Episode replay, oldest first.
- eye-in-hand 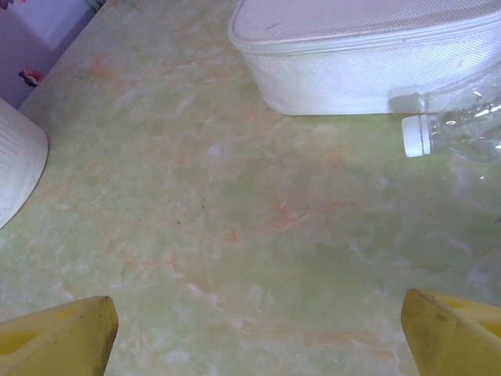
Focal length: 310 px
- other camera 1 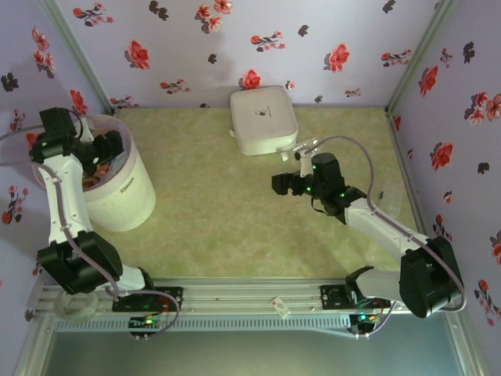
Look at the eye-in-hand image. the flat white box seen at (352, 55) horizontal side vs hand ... right
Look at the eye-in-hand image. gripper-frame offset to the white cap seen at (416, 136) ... right 123 mm; up 11 mm; forward 159 mm
